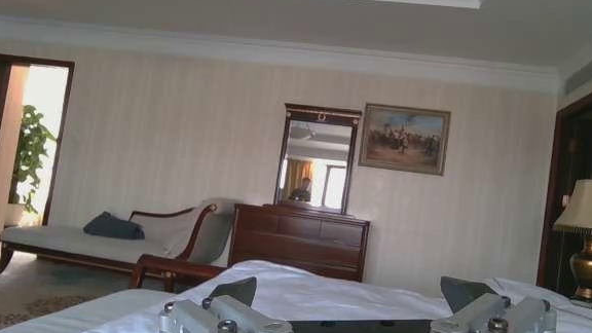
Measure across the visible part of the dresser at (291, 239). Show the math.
Actual span ≈ 109.3 cm
Endpoints: (232, 233), (365, 248)
Span in the image = √((365 - 232)² + (248 - 233)²) = 134 px
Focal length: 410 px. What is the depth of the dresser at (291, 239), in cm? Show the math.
Depth = focal length · actual span / span in the image = 410 · 109.3 / 134 = 334.4 cm
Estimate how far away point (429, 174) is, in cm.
361.2
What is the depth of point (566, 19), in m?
2.731
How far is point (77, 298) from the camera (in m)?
2.891
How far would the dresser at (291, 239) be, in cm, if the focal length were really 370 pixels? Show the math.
Depth = focal length · actual span / span in the image = 370 · 109.3 / 134 = 301.8 cm
